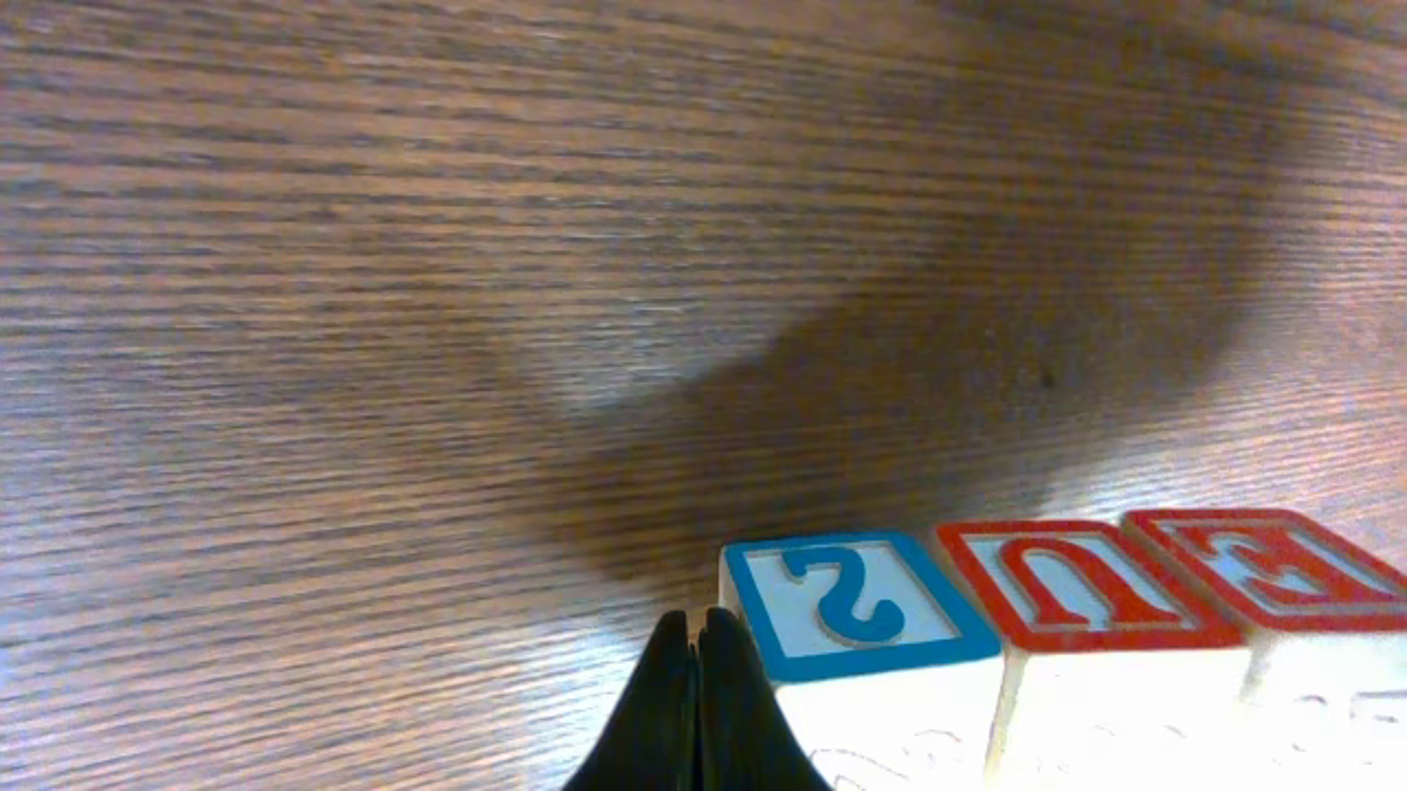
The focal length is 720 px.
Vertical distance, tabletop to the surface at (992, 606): 0.029 m.
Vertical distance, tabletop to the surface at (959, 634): 0.032 m.
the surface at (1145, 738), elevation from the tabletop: 0.043 m.
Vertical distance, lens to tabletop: 0.084 m.
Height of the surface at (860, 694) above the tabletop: 0.032 m.
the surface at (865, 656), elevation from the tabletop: 0.030 m.
